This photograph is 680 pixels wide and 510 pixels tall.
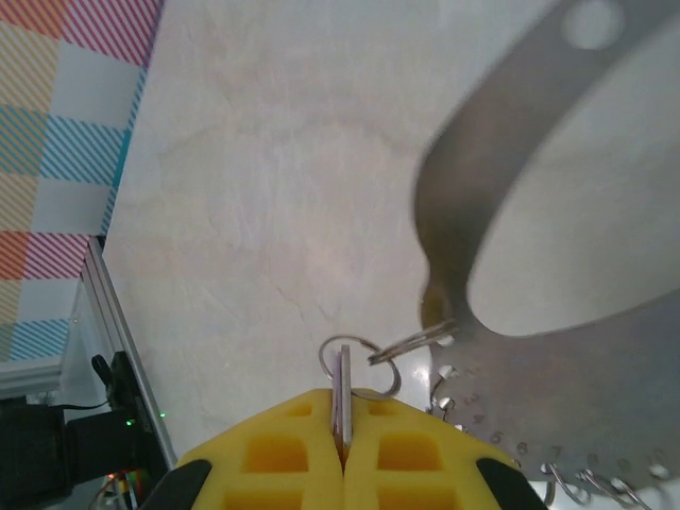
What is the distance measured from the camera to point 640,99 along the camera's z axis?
14.1cm

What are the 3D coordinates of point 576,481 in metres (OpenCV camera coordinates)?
(0.089, 0.083, 0.152)

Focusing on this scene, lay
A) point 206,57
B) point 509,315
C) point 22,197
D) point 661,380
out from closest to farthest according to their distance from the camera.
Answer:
point 661,380 → point 509,315 → point 206,57 → point 22,197

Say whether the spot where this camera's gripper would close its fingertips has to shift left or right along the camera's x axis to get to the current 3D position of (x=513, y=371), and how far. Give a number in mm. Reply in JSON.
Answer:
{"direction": "right", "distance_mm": 71}

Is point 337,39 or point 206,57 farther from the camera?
point 206,57

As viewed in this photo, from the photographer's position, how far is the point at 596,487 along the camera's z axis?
0.147 m

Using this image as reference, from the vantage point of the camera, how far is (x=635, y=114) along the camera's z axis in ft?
0.465

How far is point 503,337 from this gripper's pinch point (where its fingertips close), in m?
0.105

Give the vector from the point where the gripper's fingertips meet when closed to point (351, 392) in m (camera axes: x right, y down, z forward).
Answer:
(0.002, -0.007, -0.008)

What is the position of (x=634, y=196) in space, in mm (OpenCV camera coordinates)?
(103, -21, 141)

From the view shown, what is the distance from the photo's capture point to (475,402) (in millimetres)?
180

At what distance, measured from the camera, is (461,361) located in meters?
0.186

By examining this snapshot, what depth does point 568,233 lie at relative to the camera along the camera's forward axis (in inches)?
6.13

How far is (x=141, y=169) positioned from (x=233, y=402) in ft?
0.985

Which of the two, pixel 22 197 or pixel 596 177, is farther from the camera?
pixel 22 197

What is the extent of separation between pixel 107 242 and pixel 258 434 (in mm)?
573

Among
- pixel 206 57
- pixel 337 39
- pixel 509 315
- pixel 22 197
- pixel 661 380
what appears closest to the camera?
pixel 661 380

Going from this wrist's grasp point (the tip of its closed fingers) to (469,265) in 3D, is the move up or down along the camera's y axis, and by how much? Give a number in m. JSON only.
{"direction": "up", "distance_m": 0.031}

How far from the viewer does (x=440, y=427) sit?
0.237ft

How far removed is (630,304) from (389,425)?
115 millimetres

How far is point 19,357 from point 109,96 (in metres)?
0.468

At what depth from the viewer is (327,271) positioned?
249 millimetres

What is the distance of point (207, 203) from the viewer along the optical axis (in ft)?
1.178

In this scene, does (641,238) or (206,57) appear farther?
(206,57)

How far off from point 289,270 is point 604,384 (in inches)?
7.20

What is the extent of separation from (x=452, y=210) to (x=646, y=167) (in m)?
0.074

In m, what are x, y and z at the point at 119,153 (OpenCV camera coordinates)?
(-0.298, -0.142, 0.574)
